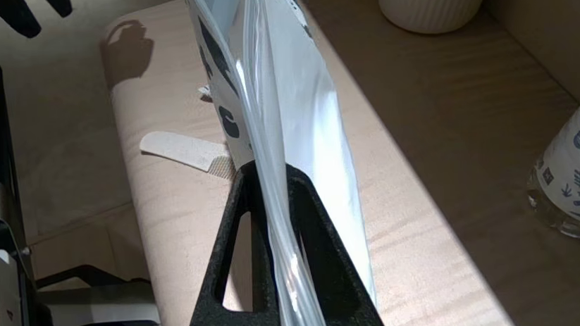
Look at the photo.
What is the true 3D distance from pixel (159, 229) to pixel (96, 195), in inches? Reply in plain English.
The actual distance between pixel (159, 229) and pixel (96, 195) is close to 39.0 inches.

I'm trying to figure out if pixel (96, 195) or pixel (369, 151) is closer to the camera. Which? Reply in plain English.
Comparing pixel (96, 195) with pixel (369, 151), the nearer to the camera is pixel (369, 151).

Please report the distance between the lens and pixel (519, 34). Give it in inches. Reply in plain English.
Measured from the camera, pixel (519, 34) is 16.7 inches away.

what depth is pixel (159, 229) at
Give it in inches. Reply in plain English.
The camera sees pixel (159, 229) at a depth of 12.7 inches.

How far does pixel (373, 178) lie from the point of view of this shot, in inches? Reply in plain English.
Pixel (373, 178) appears at a camera distance of 13.6 inches.

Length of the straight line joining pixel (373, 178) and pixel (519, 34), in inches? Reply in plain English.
Measured in 3D, the distance from pixel (373, 178) to pixel (519, 34) is 7.8 inches.

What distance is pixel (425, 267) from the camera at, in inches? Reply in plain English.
In this image, the depth of pixel (425, 267) is roughly 12.0 inches.

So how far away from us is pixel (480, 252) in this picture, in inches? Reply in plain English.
The image puts pixel (480, 252) at a depth of 12.3 inches.

